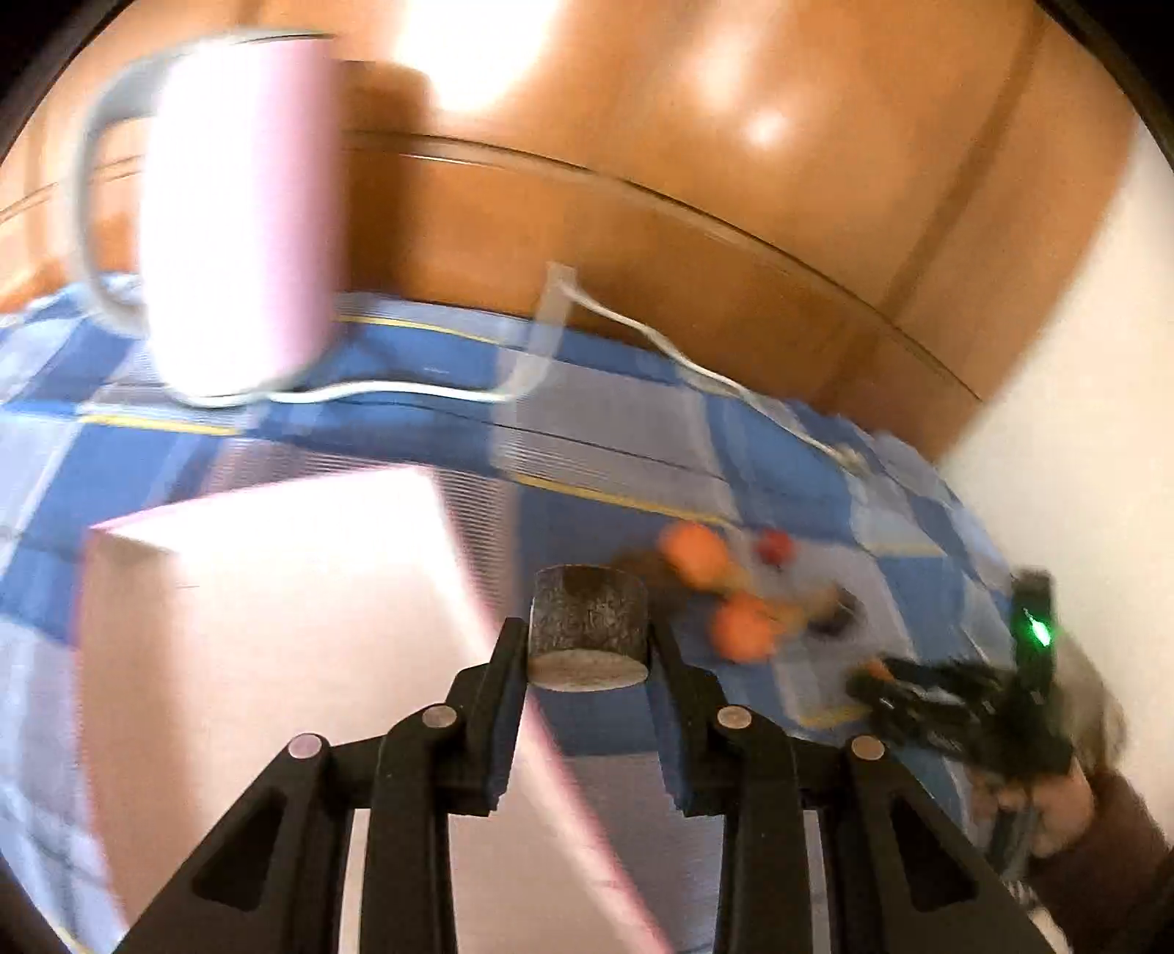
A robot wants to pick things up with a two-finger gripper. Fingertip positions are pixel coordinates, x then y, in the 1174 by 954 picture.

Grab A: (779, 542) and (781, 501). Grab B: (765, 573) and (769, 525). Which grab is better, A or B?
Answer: B

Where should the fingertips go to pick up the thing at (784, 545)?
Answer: [[743, 538], [803, 568]]

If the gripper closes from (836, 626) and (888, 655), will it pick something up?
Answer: No

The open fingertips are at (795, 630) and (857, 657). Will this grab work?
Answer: No

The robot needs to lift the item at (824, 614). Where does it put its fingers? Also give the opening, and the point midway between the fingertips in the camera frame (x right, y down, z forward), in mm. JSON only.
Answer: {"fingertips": [[799, 569], [854, 659]], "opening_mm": 78, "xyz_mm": [172, 73, 279]}

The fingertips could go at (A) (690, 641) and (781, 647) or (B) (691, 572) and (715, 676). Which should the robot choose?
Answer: A

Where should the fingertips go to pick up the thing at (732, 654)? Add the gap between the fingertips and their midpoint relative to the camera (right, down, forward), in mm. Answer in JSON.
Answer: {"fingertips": [[726, 588], [743, 688]], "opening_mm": 64, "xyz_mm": [86, 70, 238]}

